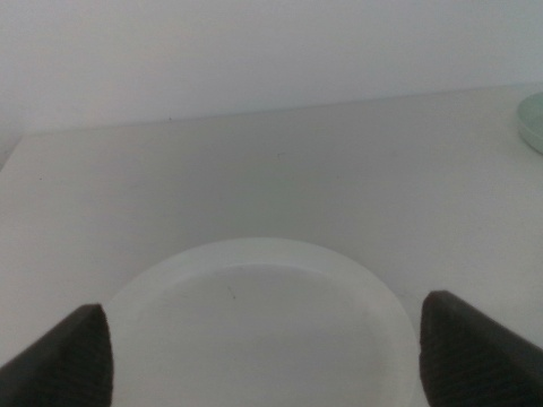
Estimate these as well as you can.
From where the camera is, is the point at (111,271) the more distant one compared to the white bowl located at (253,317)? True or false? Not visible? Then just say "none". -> True.
